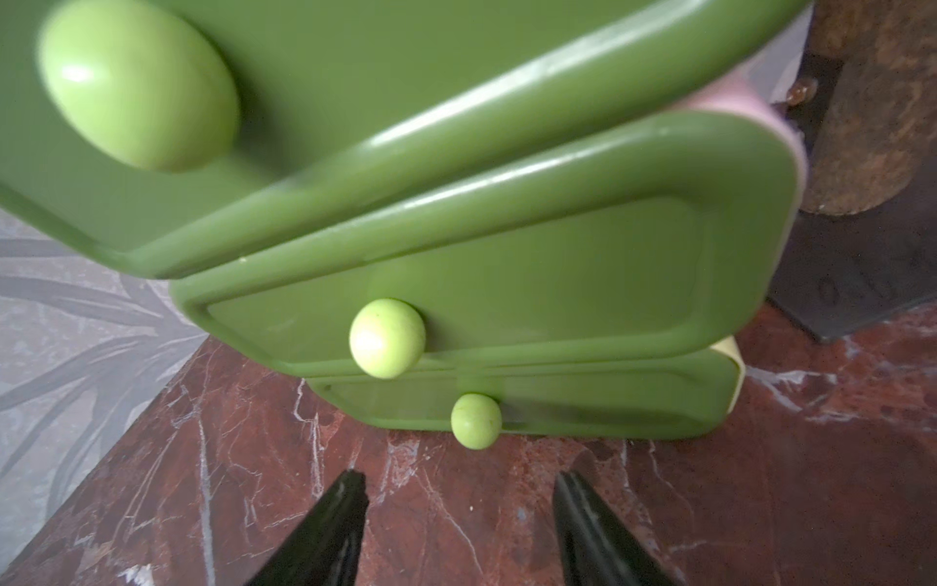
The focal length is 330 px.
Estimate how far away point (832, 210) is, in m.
0.17
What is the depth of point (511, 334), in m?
0.11
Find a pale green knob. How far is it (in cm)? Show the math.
Pixel: (388, 330)
Edges: (349, 338), (425, 338)
Apparent span = 425 - 349 = 76 px
True span: about 2.3 cm
Depth = focal length * true span / apparent span = 330 * 2.3 / 76 = 10.0 cm
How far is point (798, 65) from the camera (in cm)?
15.5
